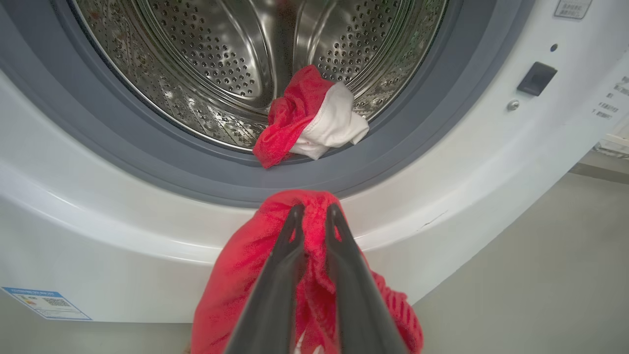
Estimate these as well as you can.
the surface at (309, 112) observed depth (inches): 10
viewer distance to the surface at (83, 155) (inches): 7
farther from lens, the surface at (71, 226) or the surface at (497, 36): surface at (71, 226)
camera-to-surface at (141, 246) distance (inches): 9
